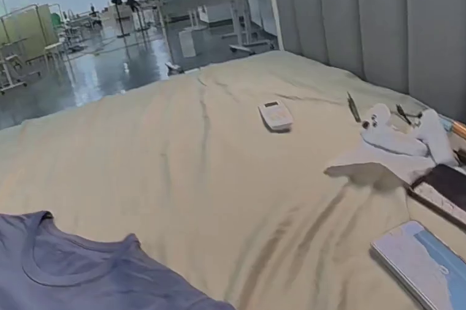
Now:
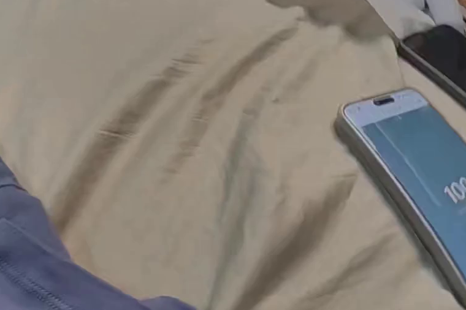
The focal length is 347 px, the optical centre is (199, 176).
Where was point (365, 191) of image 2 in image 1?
[386, 283]
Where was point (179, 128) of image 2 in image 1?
[289, 264]
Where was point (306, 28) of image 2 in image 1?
[350, 191]
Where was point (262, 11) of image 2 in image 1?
[322, 182]
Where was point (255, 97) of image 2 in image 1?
[326, 242]
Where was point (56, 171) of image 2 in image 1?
[228, 290]
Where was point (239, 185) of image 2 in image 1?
[324, 289]
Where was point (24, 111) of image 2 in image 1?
[196, 258]
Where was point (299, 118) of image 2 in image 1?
[350, 251]
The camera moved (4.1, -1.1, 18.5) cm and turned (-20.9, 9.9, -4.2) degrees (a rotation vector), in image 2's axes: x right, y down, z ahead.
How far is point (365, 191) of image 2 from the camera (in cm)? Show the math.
Match in image 1: (386, 283)
Lens distortion: too large to triangulate
Estimated depth ≈ 16.4 cm
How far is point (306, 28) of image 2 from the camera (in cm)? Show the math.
Match in image 1: (350, 191)
Lens distortion: too large to triangulate
Estimated depth ≈ 25.7 cm
